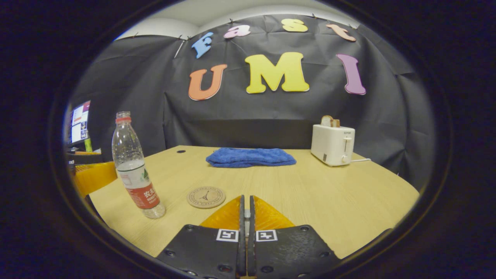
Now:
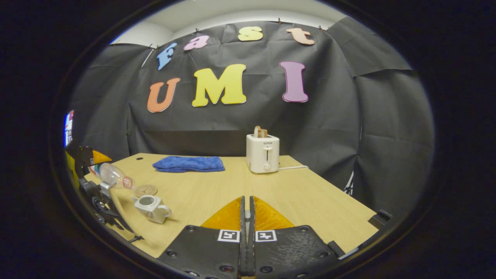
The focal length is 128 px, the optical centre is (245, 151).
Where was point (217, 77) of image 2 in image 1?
[274, 64]
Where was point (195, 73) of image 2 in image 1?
[246, 59]
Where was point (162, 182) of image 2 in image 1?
[226, 180]
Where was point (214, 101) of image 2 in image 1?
[273, 88]
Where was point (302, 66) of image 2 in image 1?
[355, 59]
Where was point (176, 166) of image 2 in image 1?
[238, 160]
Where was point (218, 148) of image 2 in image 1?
[277, 140]
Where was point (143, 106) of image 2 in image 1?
[183, 94]
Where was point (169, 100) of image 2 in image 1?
[217, 87]
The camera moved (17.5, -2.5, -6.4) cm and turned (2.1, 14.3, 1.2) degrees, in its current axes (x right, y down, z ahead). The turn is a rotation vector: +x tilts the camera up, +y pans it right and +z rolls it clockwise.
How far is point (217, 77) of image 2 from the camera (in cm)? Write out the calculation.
Same point in image 1: (274, 64)
Lens distortion: too large to triangulate
Estimated depth ~ 65.9 cm
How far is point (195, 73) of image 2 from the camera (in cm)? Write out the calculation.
Same point in image 1: (246, 59)
Lens distortion: too large to triangulate
Estimated depth ~ 66.4 cm
